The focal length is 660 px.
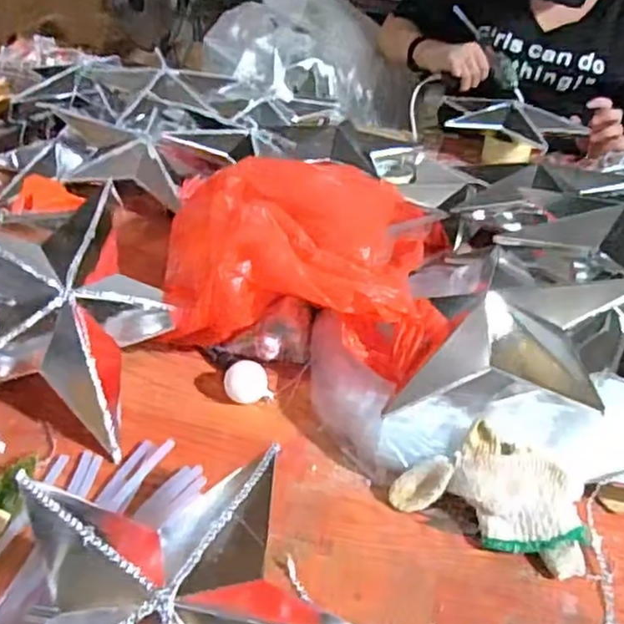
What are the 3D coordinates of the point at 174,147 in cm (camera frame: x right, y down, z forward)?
(-20.2, -24.1, 96.3)

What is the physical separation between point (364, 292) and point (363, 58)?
1016mm

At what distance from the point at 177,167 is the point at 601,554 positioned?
0.73 metres

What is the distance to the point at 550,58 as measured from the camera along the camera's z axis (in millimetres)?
1285

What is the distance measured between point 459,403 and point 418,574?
14.3 centimetres

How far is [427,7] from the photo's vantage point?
146.1 centimetres

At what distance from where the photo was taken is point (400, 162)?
1.06 m

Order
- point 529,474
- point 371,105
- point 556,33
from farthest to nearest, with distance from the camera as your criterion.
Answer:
point 371,105, point 556,33, point 529,474

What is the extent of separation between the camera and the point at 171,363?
66.2 cm

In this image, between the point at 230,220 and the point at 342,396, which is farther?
the point at 230,220

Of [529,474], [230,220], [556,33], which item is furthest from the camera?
[556,33]

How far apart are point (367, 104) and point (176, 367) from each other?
3.158 feet

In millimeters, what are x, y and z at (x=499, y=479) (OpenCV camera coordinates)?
(142, 127, 499)

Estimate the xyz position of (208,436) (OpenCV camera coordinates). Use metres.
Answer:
(-0.092, 0.110, 0.582)

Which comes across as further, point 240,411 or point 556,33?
point 556,33

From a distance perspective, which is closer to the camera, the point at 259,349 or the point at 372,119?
the point at 259,349

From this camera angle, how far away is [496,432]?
1.699 ft

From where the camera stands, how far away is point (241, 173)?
0.69 metres

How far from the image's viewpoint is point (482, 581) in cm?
47.6

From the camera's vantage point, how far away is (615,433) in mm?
542

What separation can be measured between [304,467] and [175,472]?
0.11m

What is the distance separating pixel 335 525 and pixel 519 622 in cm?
14.5

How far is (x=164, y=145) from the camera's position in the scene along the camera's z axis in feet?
3.12
